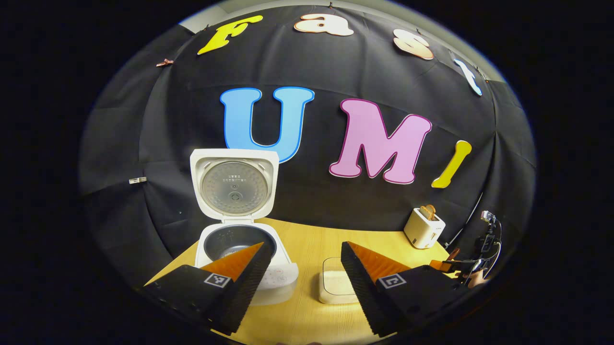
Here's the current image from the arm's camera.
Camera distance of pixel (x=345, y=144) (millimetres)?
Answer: It's about 490 millimetres away.
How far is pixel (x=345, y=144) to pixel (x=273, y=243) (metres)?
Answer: Around 0.411 metres, point to point.
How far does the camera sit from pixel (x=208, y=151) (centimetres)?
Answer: It's roughly 32.5 centimetres from the lens.
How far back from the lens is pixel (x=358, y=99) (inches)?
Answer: It's roughly 16.3 inches from the lens.
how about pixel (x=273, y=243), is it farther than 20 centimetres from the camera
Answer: yes
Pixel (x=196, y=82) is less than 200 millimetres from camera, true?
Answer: no
